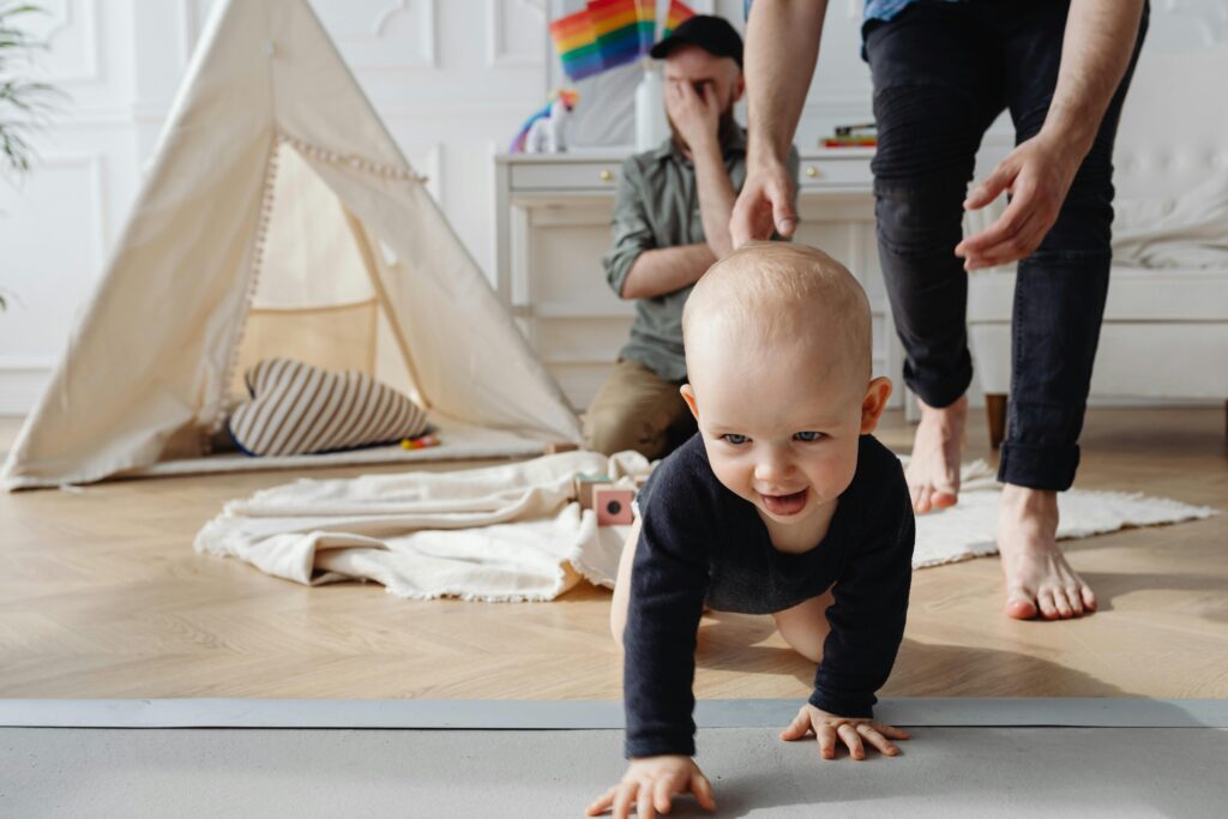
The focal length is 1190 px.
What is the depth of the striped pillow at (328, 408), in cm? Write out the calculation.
Edges: (227, 419), (429, 419)
Actual span: about 38.7 cm
Apparent span = 429 - 227 = 202 px
Distance from the camera = focal length * actual span / apparent span = 1190 * 38.7 / 202 = 228.0 cm
